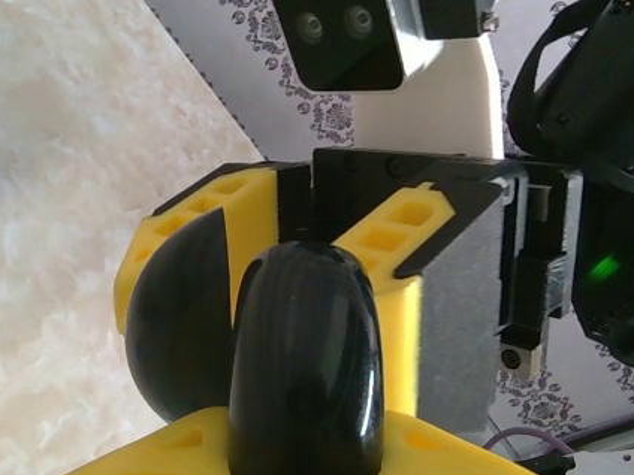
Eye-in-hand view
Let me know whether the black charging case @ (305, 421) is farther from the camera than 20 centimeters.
no
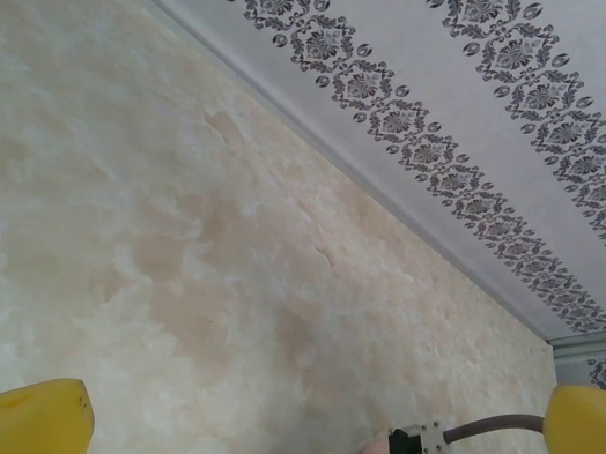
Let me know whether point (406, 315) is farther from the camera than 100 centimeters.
no
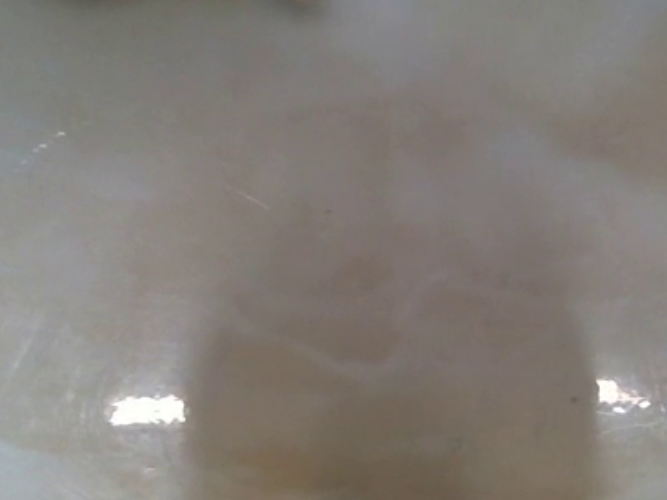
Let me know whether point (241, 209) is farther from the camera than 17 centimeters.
no
